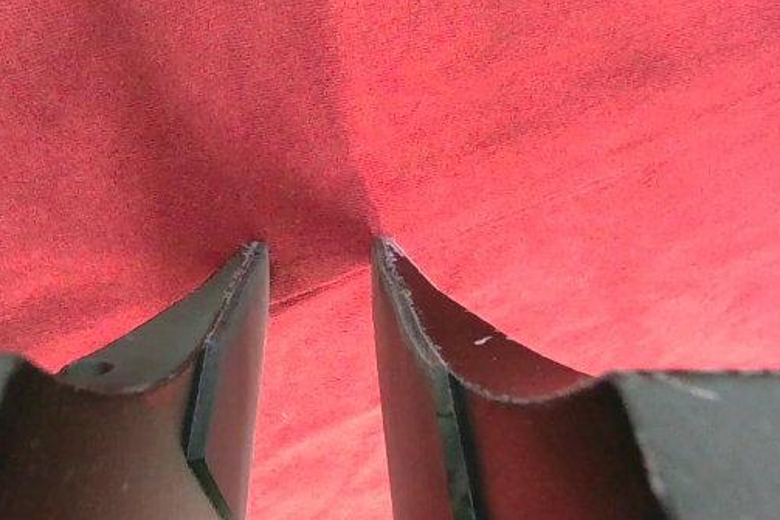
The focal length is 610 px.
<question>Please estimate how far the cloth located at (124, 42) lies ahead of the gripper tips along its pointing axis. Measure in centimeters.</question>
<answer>Around 1.5 centimeters to go.</answer>
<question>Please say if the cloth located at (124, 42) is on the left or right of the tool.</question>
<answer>It's left for the cloth located at (124, 42).</answer>
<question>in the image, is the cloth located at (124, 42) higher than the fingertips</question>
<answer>Yes.</answer>
